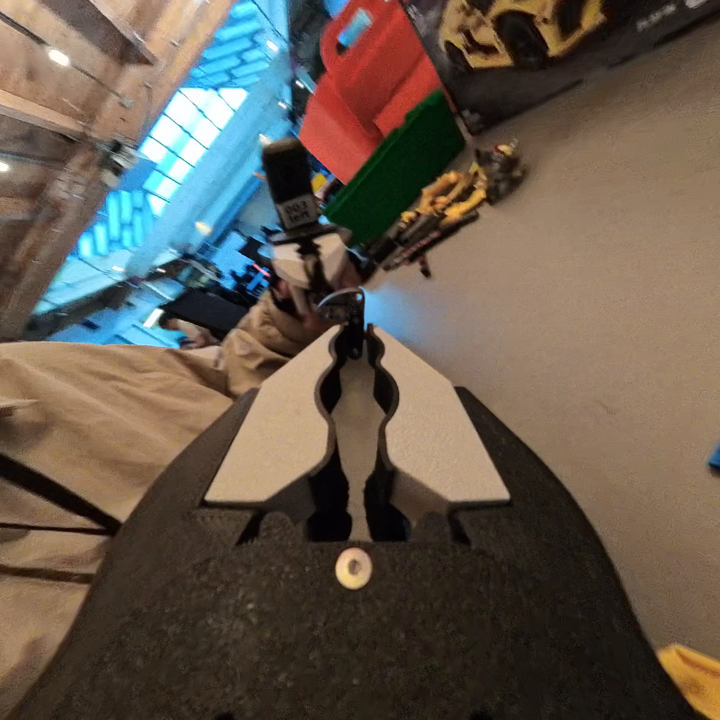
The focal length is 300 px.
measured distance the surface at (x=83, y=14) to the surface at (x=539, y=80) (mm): 4926
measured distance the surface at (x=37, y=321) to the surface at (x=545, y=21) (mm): 7184
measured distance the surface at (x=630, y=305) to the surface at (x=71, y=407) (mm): 502
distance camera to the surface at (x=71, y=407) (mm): 334
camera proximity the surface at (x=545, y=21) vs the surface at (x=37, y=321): surface at (x=545, y=21)
